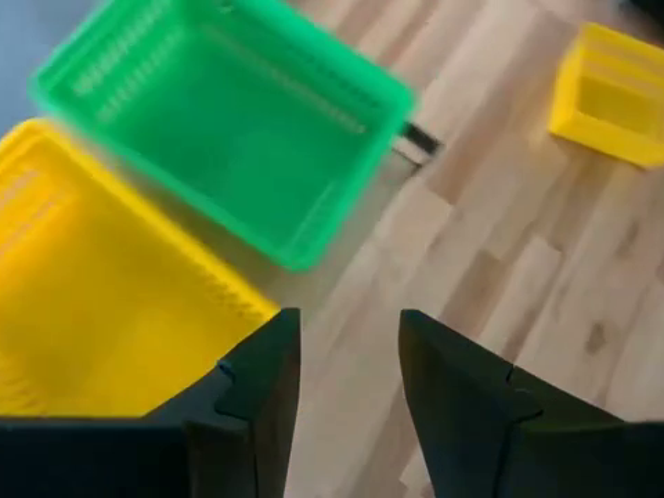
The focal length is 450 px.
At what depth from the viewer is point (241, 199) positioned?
25.8 centimetres

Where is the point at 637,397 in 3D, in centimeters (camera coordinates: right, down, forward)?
(30.9, 15.1, 46.0)

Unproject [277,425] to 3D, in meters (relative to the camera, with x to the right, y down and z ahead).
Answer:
(-0.009, 0.029, 0.072)

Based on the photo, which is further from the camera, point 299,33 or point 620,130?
point 620,130

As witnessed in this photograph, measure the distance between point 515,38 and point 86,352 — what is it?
54.8 centimetres

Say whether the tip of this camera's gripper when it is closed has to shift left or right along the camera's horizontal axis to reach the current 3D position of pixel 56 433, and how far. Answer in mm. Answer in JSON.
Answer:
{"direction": "left", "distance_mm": 28}

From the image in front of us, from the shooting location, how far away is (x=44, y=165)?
0.221 metres

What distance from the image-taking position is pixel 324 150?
278mm

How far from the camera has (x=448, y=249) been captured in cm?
45.4

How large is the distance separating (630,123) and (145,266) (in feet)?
1.838

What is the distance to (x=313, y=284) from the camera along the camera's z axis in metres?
0.419

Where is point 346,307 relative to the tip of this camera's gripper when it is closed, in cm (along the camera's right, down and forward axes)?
(0.7, 3.5, 31.0)

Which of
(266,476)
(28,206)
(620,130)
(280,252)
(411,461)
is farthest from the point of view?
(620,130)

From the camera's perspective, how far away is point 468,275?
1.483 ft

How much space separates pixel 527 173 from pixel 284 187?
33.3 centimetres

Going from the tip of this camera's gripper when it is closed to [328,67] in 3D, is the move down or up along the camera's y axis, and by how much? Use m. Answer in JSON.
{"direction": "up", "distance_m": 0.120}

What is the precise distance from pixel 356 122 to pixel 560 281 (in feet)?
1.049

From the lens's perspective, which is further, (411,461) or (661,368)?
(661,368)

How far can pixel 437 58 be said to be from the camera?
1.648 feet

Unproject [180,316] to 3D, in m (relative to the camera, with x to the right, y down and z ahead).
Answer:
(-0.086, 0.038, 0.251)

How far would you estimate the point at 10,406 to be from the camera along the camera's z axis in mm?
214

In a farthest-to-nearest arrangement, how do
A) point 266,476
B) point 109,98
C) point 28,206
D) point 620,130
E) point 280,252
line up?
point 620,130 > point 109,98 > point 28,206 > point 280,252 > point 266,476

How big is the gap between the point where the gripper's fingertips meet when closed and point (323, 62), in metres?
0.184

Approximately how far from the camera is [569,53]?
1.782 ft

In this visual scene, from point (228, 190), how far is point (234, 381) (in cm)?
20.4

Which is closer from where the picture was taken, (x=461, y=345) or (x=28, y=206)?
(x=461, y=345)

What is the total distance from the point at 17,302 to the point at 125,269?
0.058 metres
